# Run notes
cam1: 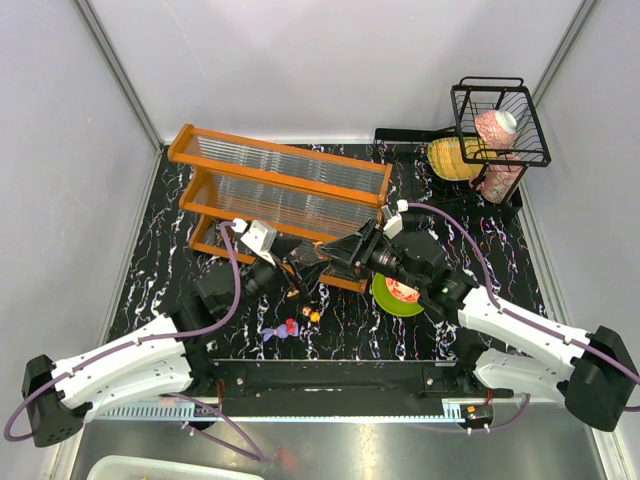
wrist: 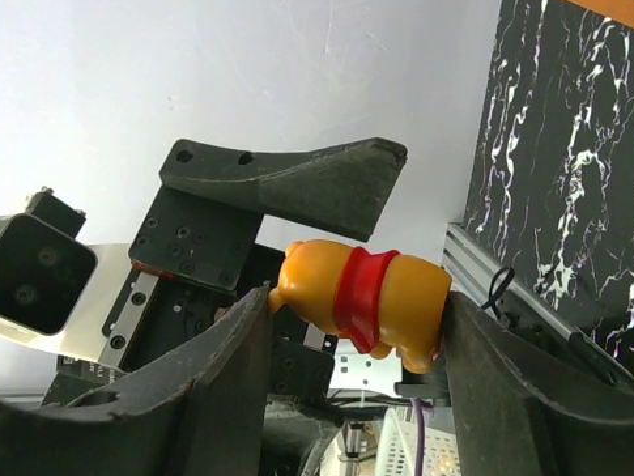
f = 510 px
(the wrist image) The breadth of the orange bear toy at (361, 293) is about 0.023 metres.
